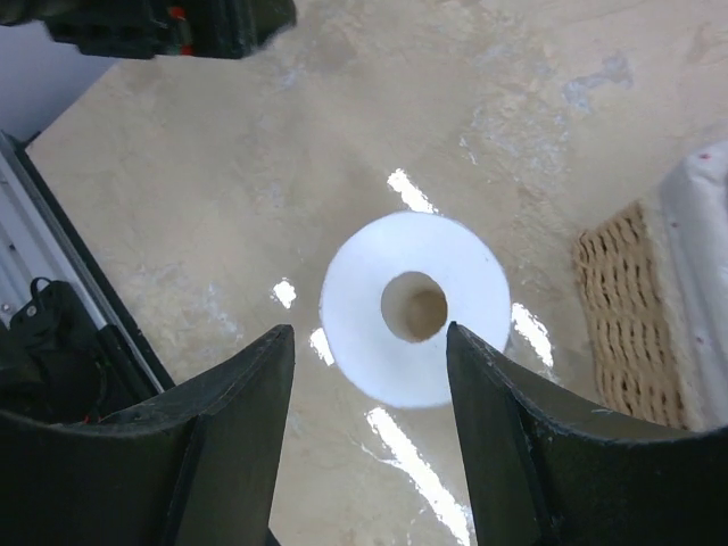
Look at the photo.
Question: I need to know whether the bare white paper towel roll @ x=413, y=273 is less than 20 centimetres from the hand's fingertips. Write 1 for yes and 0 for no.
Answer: 1

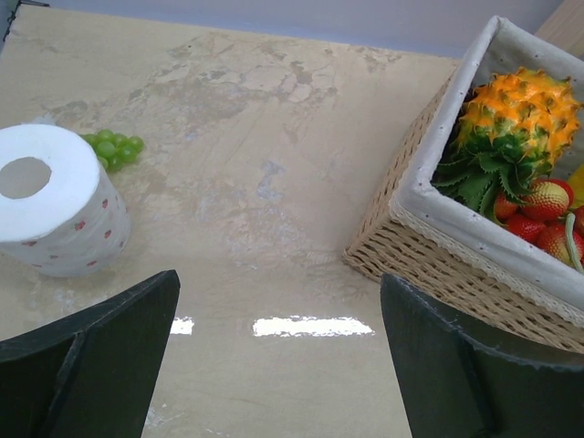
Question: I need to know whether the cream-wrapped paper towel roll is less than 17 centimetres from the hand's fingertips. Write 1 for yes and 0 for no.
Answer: 0

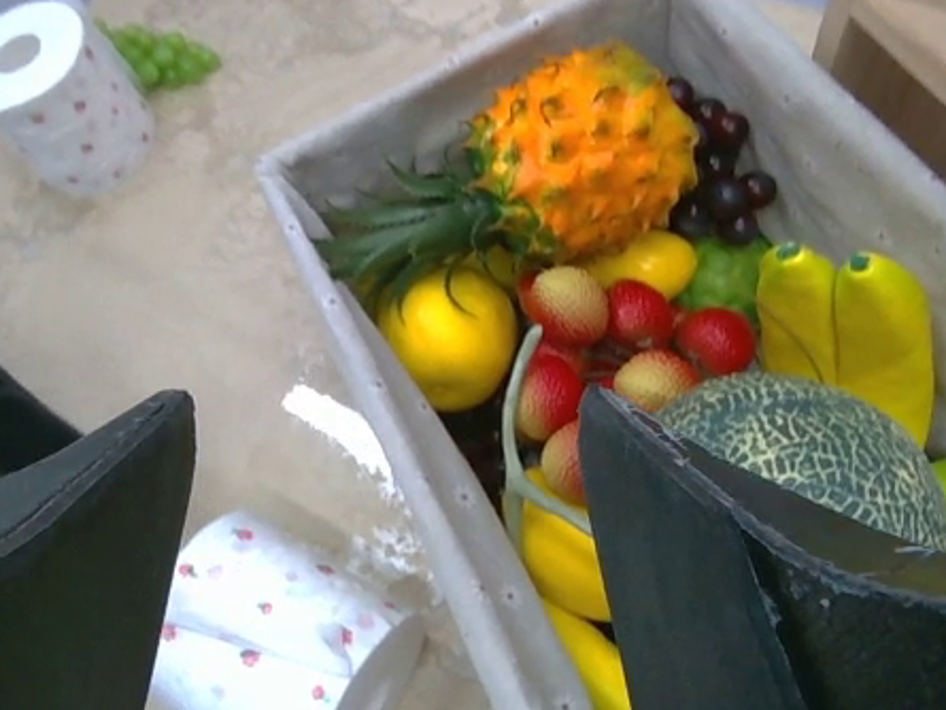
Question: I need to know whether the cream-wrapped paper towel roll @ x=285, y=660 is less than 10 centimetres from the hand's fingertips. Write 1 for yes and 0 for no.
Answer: 0

